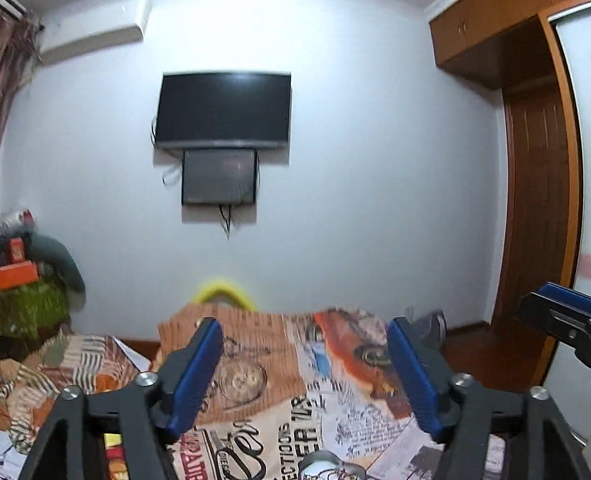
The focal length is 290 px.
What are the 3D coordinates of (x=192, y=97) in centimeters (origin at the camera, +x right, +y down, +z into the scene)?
(-55.7, -77.1, 134.0)

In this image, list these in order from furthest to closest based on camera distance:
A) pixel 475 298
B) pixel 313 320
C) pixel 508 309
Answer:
pixel 475 298 → pixel 508 309 → pixel 313 320

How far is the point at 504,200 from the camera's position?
1.816m

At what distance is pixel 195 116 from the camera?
4.458 feet

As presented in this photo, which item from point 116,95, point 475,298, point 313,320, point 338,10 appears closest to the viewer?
point 313,320

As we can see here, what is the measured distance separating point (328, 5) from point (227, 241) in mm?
1700

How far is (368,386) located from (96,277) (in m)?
1.582

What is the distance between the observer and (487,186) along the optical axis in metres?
1.831

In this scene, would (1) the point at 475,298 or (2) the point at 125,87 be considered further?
(1) the point at 475,298

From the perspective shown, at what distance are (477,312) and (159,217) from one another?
2454 mm

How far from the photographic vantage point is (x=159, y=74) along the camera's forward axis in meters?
1.341

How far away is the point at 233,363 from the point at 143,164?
122.9 centimetres

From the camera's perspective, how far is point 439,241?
5.914ft

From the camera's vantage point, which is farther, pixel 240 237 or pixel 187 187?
pixel 240 237

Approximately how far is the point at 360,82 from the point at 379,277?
1.245 metres

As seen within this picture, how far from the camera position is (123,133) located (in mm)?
1351

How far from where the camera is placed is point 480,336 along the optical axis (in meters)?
1.909

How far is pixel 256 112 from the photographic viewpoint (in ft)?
4.658

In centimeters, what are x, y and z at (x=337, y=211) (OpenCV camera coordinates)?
(23.9, -16.6, 163.7)

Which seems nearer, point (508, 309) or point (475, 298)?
point (508, 309)

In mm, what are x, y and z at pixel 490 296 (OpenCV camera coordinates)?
(1629, 463, 1958)

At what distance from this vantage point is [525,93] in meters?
1.425

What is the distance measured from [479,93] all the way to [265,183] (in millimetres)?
1846
